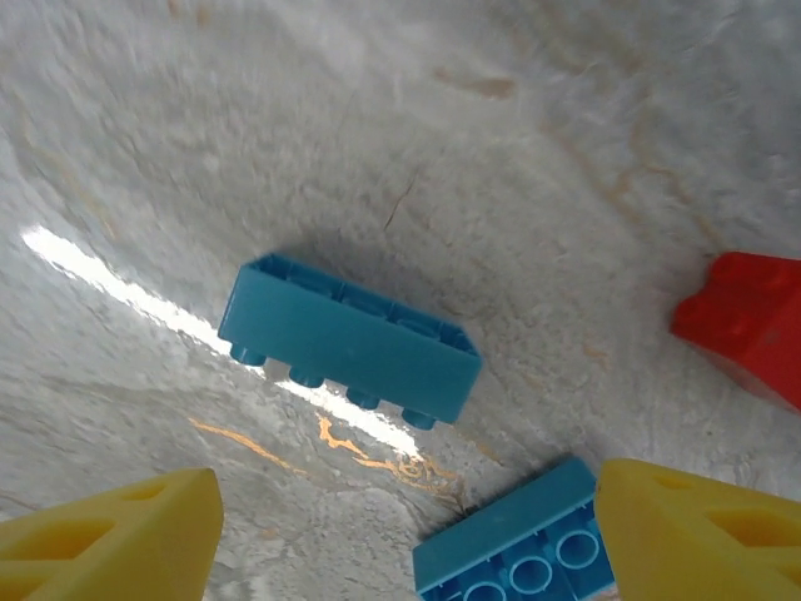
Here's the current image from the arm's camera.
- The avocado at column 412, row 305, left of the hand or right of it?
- No avocado visible
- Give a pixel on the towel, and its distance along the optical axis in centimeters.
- Towel not found
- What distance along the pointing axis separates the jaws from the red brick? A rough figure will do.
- 4 cm
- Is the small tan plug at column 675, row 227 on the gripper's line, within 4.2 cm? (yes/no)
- No small tan plug visible
